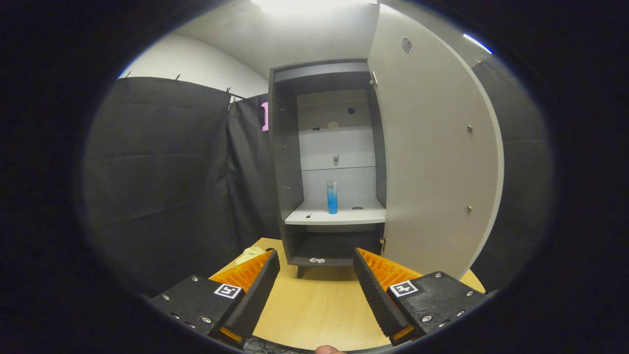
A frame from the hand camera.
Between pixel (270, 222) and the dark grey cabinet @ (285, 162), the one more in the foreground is the dark grey cabinet @ (285, 162).
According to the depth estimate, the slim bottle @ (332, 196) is fifty-six centimetres from the camera.
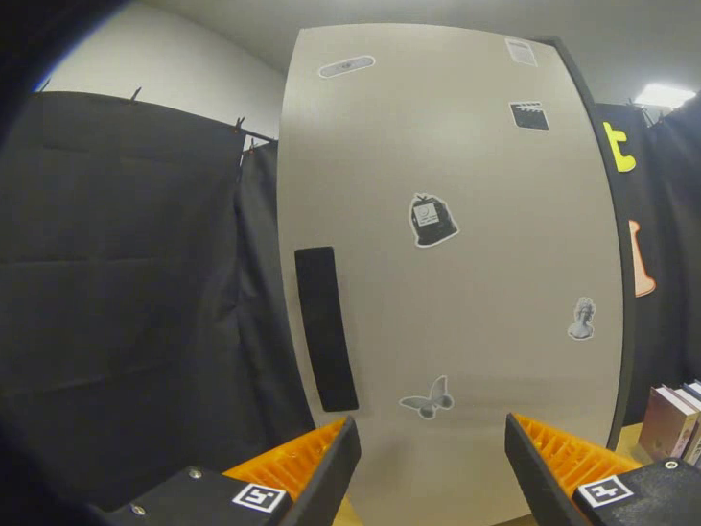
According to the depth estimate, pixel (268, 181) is one hundred twenty-seven centimetres from the camera.
